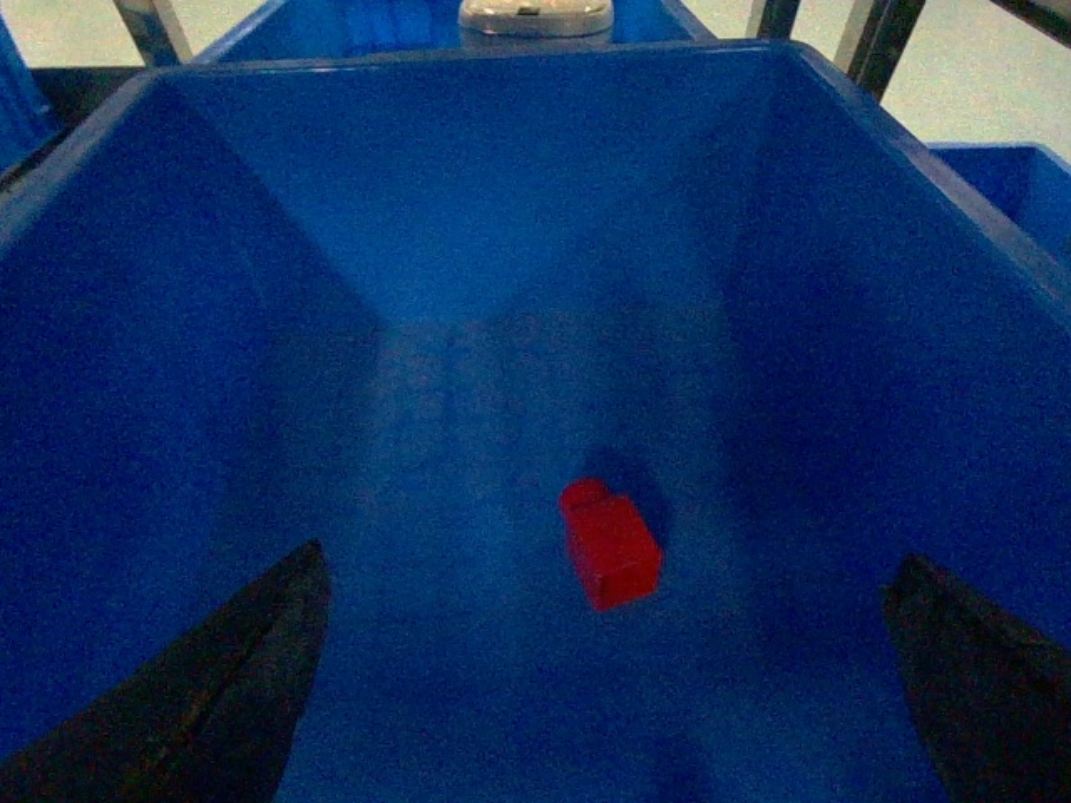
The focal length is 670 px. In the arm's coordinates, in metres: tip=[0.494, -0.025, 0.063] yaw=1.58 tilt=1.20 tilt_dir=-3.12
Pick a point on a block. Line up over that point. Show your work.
Block: at (609, 546)
Spot straight below the gripper: (577, 801)
Gap right in the picture ≈ 0.014 m
Gap up in the picture ≈ 0.098 m
Picture right, in the arm's axes = (cos(yaw), sin(yaw)) = (cos(1.58), sin(1.58)) = (-0.009, 1.000)
Picture up, in the arm's axes = (-sin(yaw), cos(yaw)) = (-1.000, -0.009)
Move = gap right × picture right + gap up × picture up = 0.014 × (-0.009, 1.000) + 0.098 × (-1.000, -0.009) = (-0.098, 0.013) m
New position = tip + move = (0.494, -0.025) + (-0.098, 0.013) = (0.396, -0.012) m
Distance to move = √((-0.098)² + 0.013²) = 0.099 m
Lined up before moving (within 0.02 m)? 0.099 ≥ 0.02, so no
